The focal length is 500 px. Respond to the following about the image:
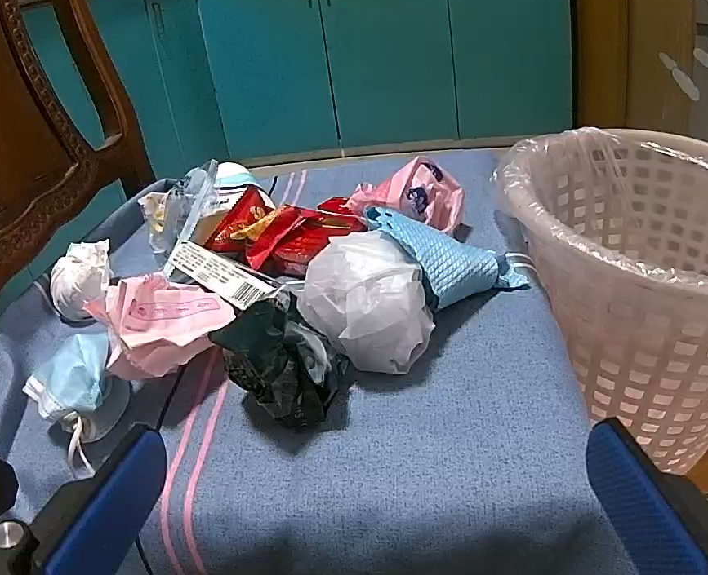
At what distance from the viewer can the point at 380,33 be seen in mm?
1506

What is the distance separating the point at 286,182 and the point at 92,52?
276 mm

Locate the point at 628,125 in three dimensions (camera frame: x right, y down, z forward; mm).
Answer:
(743, -444, 1172)

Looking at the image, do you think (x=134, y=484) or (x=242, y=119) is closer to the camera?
(x=134, y=484)

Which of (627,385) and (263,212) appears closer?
(627,385)

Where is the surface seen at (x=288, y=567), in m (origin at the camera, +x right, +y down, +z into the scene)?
(-0.033, 0.135, 0.214)

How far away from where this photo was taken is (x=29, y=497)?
240 mm

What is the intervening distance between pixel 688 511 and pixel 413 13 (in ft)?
5.513

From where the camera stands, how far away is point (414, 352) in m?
0.274

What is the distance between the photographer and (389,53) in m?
1.547

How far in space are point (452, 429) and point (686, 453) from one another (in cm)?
25.8

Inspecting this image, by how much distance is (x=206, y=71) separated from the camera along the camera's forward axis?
159.0 cm

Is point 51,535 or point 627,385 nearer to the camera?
point 51,535

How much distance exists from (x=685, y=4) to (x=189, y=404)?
1.104 meters

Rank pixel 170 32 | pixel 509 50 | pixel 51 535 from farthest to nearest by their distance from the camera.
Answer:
pixel 509 50
pixel 170 32
pixel 51 535

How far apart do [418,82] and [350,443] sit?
5.161 feet

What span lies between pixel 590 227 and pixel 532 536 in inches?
13.80

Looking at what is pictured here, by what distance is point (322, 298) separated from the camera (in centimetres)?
26.0

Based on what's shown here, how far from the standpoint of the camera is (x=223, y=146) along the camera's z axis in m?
1.757

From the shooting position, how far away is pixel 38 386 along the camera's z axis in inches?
9.80

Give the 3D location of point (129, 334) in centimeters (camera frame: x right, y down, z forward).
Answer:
(-12.2, 2.6, 25.4)

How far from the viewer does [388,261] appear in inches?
10.10

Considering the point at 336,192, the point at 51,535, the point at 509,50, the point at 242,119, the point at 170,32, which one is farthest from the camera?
the point at 242,119
